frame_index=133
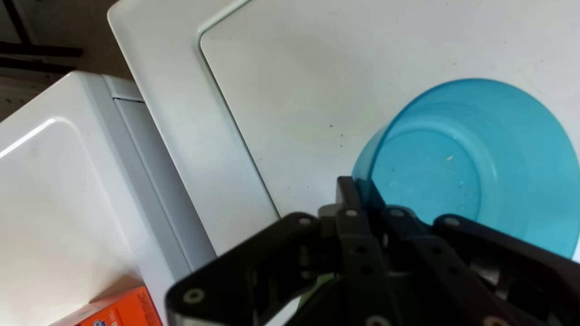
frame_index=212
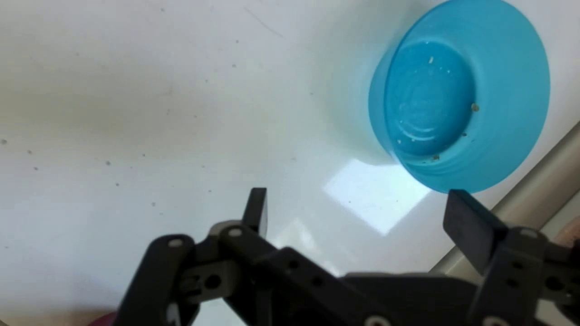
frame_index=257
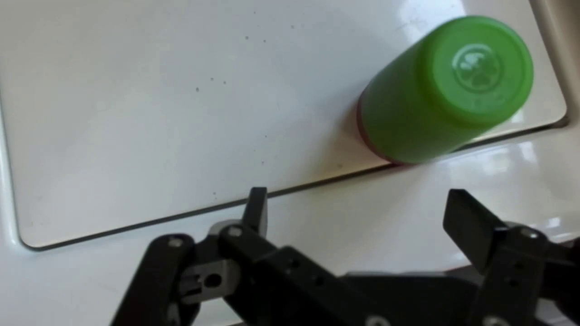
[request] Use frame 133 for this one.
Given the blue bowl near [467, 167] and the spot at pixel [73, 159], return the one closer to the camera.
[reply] the blue bowl near [467, 167]
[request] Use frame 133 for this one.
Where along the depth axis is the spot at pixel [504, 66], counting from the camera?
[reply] 282mm
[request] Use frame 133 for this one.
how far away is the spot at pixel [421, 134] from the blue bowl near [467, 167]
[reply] 33mm
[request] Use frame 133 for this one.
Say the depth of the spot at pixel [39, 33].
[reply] 1634mm
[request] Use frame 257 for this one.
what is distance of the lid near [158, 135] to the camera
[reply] 256mm
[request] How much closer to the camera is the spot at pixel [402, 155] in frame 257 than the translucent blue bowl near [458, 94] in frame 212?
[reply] 34mm
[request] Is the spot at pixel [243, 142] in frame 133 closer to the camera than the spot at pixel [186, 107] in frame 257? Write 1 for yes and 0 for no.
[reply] 0
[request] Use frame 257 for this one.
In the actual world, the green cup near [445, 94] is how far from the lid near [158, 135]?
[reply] 202mm
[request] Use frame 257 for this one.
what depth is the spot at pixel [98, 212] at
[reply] 251mm
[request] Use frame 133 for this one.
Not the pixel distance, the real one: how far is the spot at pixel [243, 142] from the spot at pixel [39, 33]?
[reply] 1850mm
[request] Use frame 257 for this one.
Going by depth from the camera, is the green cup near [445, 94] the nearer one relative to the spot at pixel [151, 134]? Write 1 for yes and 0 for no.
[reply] 1
